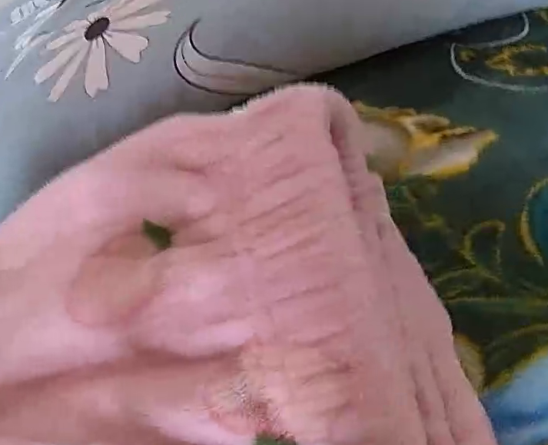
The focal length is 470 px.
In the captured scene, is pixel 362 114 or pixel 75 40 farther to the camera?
pixel 75 40

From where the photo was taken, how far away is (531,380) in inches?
5.73

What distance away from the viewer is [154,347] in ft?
0.417

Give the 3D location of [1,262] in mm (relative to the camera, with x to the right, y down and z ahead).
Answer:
(-106, 11, 163)

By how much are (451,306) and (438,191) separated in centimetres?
5.8

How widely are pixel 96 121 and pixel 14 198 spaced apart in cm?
8.5

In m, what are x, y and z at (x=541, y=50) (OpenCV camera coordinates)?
(0.163, -0.116, 0.245)

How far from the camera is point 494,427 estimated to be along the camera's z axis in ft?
0.461

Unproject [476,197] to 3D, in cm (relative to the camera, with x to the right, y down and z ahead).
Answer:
(9.1, -1.6, 20.0)

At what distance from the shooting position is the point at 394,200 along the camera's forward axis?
0.702 ft

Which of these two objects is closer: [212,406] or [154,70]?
[212,406]

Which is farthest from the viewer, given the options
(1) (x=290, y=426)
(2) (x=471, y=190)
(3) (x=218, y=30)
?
(3) (x=218, y=30)

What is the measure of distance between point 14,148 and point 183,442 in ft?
0.957

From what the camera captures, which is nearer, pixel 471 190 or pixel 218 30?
pixel 471 190

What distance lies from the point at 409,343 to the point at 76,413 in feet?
0.323

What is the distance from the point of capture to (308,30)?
0.270 m

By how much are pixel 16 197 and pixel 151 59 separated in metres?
0.136

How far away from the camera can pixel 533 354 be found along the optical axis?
15.1 centimetres

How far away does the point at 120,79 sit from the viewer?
0.295 m

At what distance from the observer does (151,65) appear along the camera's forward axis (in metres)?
0.288

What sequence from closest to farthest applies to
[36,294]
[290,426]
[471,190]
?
1. [290,426]
2. [36,294]
3. [471,190]

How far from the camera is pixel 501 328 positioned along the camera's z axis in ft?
0.529

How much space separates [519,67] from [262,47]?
0.151m
